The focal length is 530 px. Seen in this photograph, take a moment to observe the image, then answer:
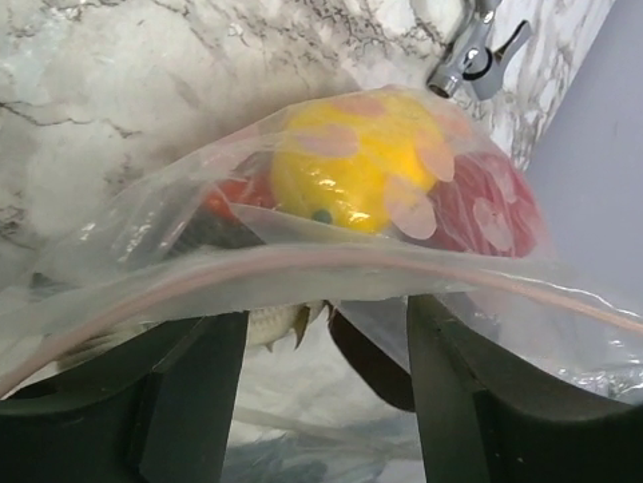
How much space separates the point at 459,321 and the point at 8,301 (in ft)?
0.507

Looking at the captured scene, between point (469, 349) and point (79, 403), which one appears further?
point (469, 349)

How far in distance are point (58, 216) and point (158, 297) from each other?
8.3 cm

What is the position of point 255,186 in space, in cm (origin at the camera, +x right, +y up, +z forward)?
(-2.3, 1.9, 18.6)

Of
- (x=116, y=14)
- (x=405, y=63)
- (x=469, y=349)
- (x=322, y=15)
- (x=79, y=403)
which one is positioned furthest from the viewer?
(x=405, y=63)

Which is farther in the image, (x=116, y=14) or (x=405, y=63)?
(x=405, y=63)

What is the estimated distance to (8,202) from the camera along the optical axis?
17.4 centimetres

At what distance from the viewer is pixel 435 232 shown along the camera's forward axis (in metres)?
0.199

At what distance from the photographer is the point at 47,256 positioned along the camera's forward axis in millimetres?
190

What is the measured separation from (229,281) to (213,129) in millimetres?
116

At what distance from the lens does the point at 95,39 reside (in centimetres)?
17.2

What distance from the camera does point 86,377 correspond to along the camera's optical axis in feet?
0.269

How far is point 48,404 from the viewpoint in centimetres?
6.6

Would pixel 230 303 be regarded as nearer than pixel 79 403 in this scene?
No

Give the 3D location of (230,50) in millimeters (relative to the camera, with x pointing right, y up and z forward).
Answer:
(-37, 79, 216)

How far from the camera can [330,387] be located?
1.531 feet

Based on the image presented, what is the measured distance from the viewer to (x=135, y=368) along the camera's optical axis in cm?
8.7

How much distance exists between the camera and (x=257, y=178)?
187 mm

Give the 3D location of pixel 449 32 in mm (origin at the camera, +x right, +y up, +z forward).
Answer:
(88, 144, 354)

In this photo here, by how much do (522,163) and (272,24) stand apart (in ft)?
1.643

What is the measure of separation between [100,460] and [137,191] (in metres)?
0.152

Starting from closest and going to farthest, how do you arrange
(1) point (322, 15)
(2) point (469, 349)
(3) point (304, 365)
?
(2) point (469, 349), (1) point (322, 15), (3) point (304, 365)
